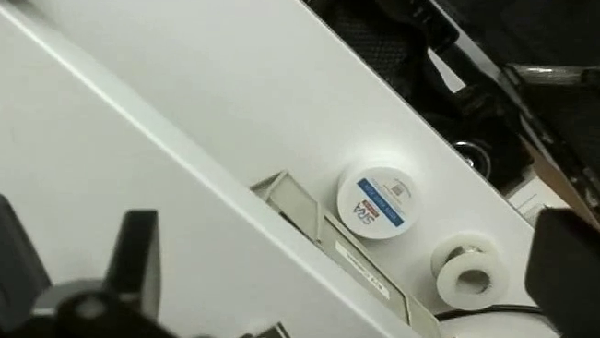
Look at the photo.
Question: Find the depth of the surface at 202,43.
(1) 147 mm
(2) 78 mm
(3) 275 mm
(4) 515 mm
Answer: (4)

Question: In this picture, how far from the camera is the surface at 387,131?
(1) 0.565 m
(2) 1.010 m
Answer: (1)

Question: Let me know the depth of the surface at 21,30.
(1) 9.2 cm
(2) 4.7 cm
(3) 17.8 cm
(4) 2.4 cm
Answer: (3)

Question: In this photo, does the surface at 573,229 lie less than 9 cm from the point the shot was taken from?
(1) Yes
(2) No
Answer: (2)

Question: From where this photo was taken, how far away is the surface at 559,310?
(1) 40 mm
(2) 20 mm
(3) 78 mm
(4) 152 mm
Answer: (4)

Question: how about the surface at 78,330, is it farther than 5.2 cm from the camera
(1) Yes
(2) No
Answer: (1)

